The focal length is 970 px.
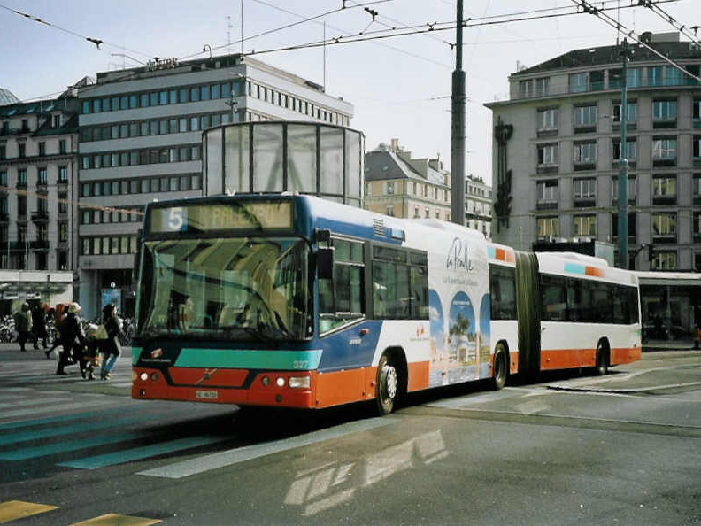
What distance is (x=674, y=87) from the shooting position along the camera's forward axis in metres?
37.1

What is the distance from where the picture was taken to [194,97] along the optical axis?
78.0 metres

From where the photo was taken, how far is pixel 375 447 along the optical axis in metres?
10.1

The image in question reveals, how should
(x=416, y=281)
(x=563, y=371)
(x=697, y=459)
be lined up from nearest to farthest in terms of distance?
(x=697, y=459)
(x=416, y=281)
(x=563, y=371)

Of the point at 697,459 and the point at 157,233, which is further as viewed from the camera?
the point at 157,233

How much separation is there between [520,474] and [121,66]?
11.1m

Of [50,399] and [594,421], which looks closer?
[594,421]

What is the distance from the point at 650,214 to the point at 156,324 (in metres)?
45.3

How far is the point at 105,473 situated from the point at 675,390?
489 inches

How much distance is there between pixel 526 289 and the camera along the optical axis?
62.6 feet

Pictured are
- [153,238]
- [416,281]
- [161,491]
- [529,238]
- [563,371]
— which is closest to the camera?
[161,491]

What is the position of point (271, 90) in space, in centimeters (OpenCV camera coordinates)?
(-638, -1388, 7851)

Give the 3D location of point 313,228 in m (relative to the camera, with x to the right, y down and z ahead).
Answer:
(-0.42, -0.40, 11.12)

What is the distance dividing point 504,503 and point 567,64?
67.5 metres

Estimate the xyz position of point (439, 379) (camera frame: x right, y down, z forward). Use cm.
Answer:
(135, 177, 1479)

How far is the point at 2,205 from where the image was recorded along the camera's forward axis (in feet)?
117

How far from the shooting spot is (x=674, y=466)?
30.3 ft

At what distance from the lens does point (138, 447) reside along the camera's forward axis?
10.2 metres

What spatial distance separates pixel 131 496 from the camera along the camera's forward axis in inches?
296

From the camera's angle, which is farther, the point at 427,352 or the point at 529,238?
the point at 529,238

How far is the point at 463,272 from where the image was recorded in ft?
52.3

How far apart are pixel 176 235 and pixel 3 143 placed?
13662mm

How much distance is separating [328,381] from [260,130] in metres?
18.1
